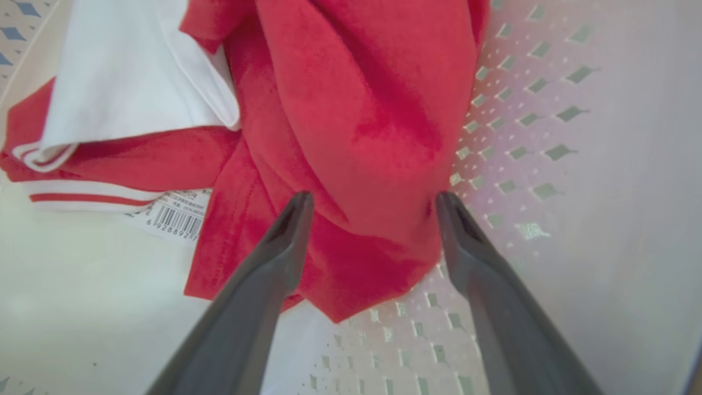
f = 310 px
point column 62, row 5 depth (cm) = 12.7
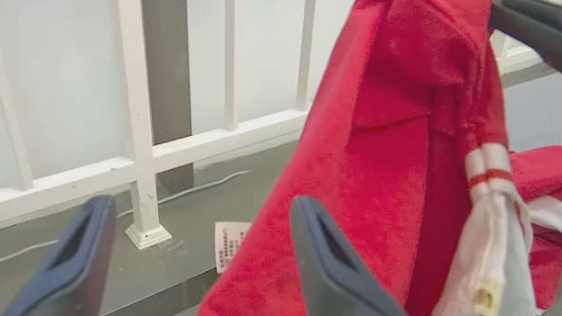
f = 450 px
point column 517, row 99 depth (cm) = 80.7
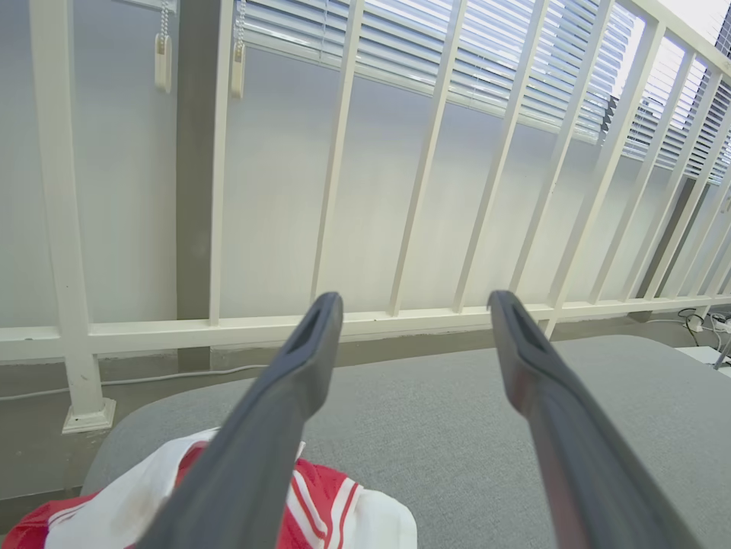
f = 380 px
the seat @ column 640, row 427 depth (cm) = 42.3
